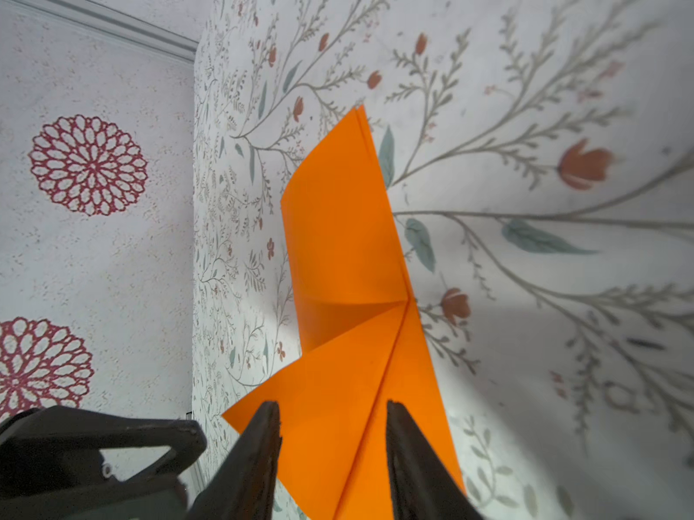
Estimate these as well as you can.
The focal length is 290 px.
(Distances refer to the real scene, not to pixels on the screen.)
- the point at [43, 430]–the point at [85, 213] distance: 53.8cm
- more distant of the point at [43, 430] / the point at [198, 331]: the point at [198, 331]
- the point at [461, 435] distance from the point at [545, 304]: 5.4cm
- the point at [85, 213] depth value: 51.0cm
- deeper of the point at [545, 304] and the point at [461, 435]: the point at [461, 435]
- distance from camera to the point at [99, 218]: 52.3cm
